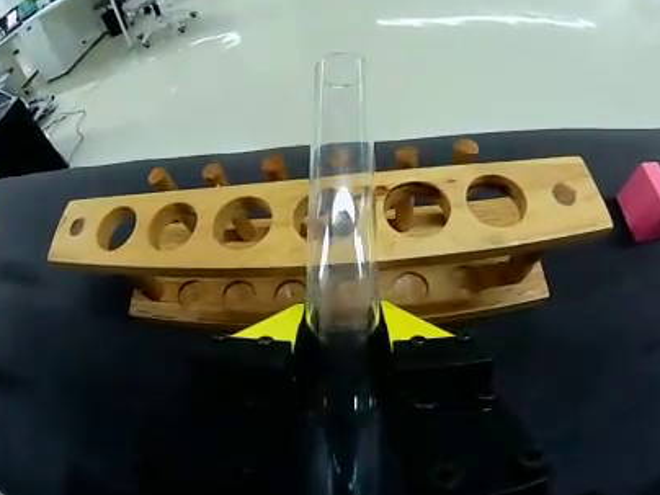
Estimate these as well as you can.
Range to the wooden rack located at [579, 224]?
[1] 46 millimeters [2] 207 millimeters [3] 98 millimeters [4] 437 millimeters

[3]

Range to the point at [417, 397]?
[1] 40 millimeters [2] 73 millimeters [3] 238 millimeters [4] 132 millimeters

[2]

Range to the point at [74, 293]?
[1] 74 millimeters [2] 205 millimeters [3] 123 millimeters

[2]

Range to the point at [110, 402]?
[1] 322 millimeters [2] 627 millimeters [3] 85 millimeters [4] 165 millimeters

[4]

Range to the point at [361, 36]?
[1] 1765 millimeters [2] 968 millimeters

[1]

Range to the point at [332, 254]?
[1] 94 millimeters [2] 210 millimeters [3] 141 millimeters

[1]

